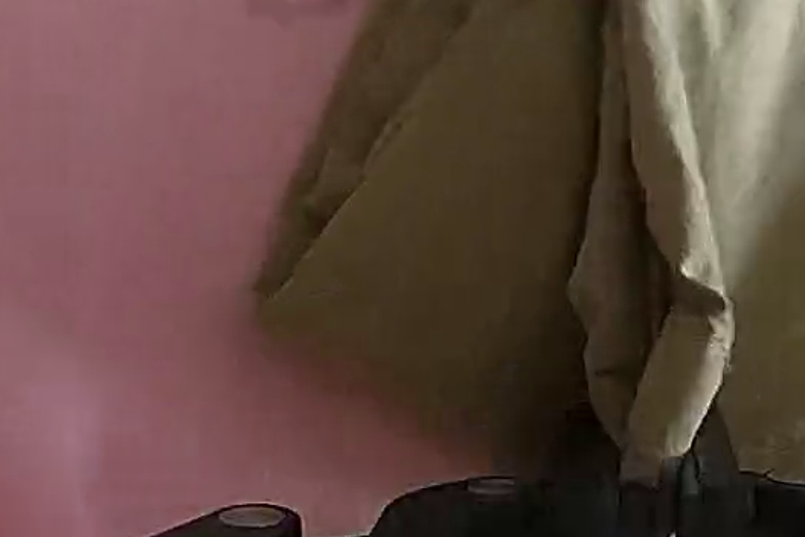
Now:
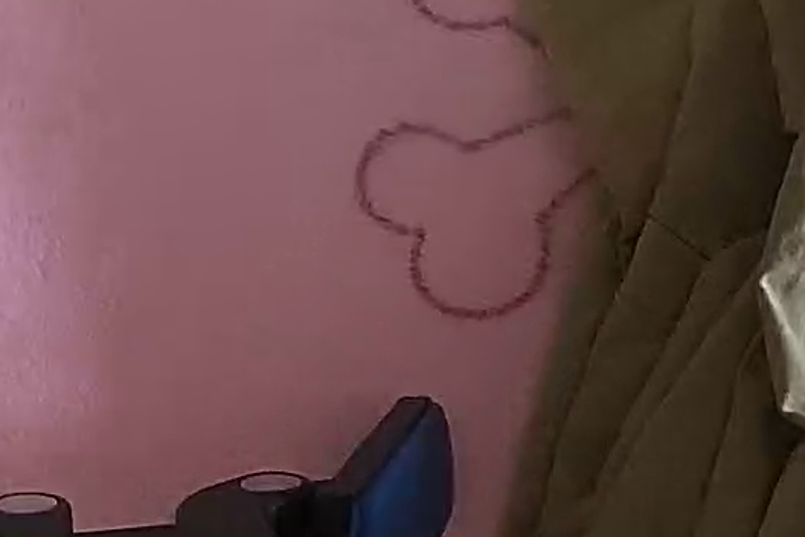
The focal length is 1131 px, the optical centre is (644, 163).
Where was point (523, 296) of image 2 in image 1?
[332, 4]
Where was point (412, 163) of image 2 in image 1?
out of view
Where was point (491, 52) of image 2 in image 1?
out of view
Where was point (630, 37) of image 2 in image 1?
out of view
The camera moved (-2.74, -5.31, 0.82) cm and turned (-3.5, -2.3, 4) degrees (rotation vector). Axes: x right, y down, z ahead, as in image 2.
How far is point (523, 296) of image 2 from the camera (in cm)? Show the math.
Same point in image 1: (332, 4)
Lens distortion: too large to triangulate
Depth ≈ 17.0 cm
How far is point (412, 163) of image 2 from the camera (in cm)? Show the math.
Same point in image 1: out of view, so can't triangulate
Depth ≈ 17.0 cm
